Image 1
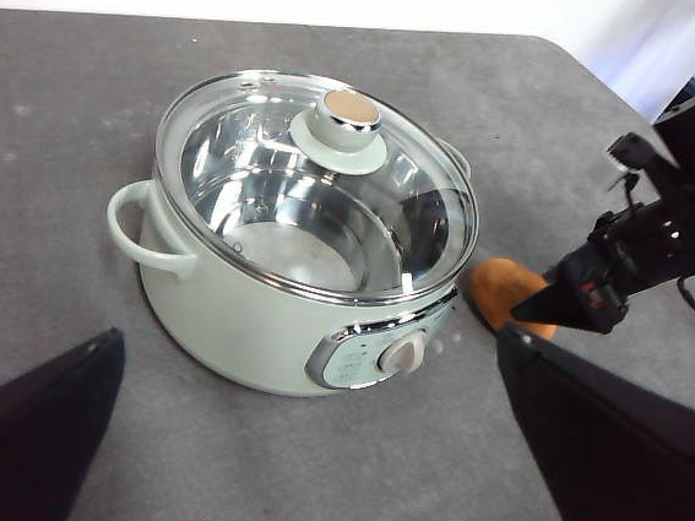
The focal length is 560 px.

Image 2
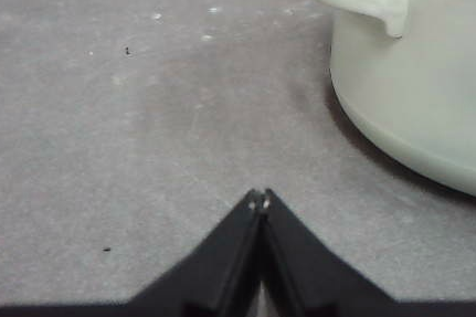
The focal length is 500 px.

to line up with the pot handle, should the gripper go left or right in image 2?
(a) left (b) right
b
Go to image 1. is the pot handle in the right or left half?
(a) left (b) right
a
